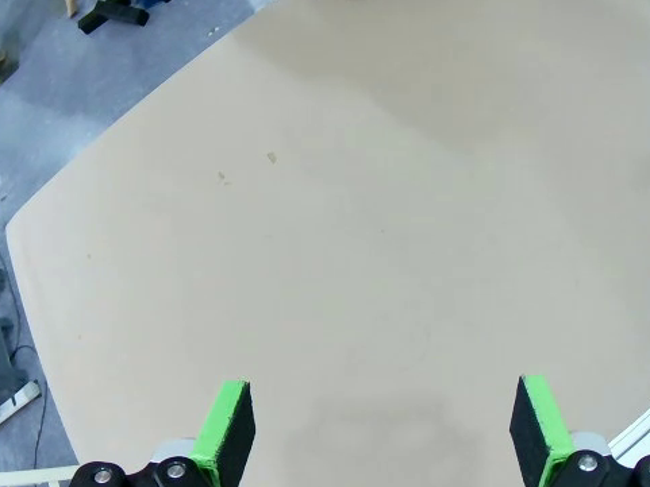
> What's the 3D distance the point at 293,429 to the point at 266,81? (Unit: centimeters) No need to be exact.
Somewhere around 35 cm.
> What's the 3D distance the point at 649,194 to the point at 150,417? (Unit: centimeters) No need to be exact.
Somewhere around 52 cm.
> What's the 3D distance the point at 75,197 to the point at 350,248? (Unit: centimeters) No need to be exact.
Somewhere around 35 cm.
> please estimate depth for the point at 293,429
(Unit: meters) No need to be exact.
It's about 0.41 m away.
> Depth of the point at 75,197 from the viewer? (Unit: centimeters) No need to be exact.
Its depth is about 55 cm.
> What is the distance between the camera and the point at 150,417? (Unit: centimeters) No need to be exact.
Its depth is about 45 cm.
